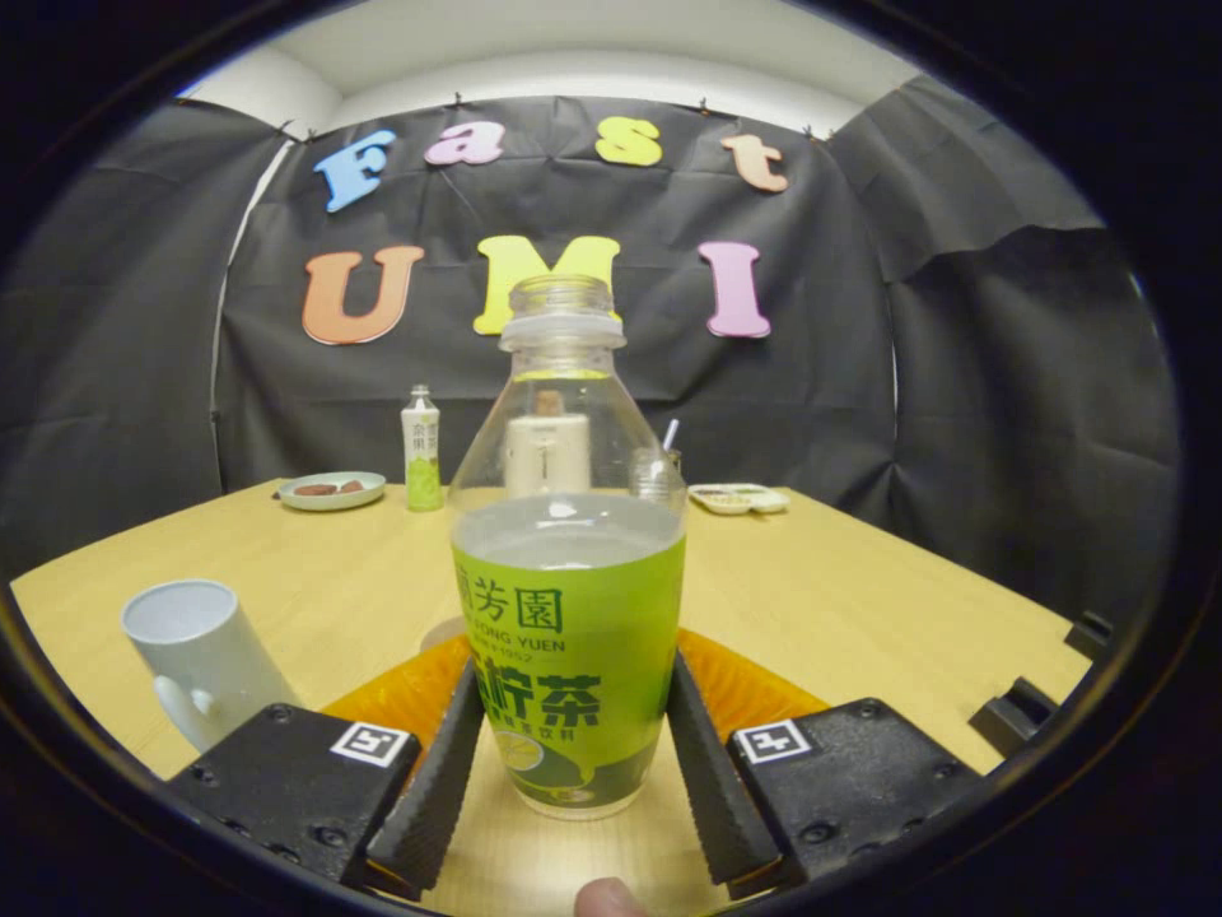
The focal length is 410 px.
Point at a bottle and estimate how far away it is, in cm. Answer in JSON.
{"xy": [569, 524], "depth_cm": 9.3}
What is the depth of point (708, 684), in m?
0.100
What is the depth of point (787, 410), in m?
0.850
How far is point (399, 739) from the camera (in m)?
0.062
